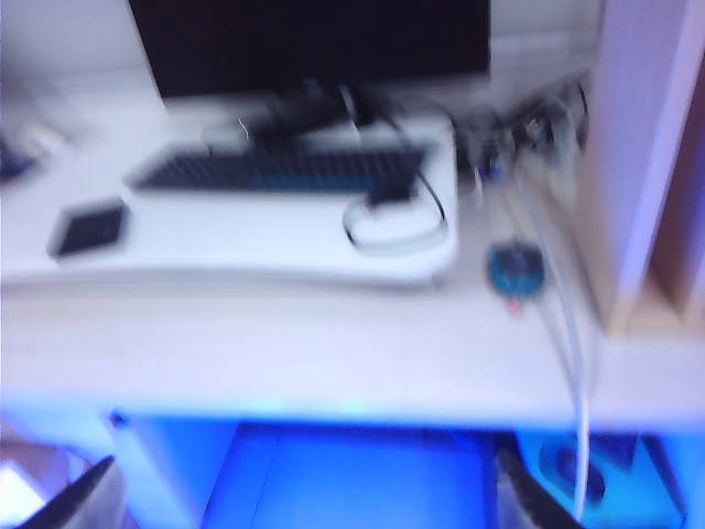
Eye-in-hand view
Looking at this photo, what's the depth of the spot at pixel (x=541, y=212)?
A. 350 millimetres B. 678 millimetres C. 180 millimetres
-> B. 678 millimetres
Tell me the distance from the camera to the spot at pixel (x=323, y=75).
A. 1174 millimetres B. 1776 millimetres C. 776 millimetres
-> C. 776 millimetres
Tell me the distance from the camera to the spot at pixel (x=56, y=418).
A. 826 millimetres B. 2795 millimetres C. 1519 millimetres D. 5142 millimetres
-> A. 826 millimetres
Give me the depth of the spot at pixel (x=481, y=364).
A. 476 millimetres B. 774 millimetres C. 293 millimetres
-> A. 476 millimetres
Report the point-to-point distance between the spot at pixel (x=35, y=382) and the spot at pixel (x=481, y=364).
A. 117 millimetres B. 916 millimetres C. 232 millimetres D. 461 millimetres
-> D. 461 millimetres
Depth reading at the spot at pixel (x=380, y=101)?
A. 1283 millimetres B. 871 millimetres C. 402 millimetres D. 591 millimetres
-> B. 871 millimetres
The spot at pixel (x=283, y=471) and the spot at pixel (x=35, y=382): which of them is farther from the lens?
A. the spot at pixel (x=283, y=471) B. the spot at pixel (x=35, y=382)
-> A. the spot at pixel (x=283, y=471)
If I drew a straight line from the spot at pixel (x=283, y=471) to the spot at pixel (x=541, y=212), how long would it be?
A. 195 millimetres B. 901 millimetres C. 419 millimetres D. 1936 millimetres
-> B. 901 millimetres
